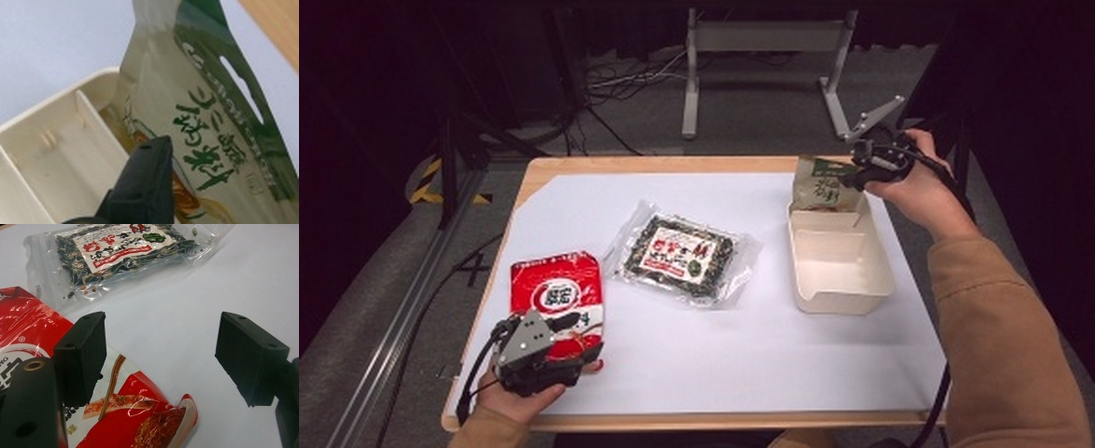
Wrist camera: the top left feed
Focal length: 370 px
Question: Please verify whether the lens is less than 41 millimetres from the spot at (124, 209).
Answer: no

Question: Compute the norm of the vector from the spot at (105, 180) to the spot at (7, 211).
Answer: 60 millimetres

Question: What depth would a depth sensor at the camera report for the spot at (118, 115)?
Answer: 234 millimetres

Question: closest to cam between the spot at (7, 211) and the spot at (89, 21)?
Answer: the spot at (7, 211)

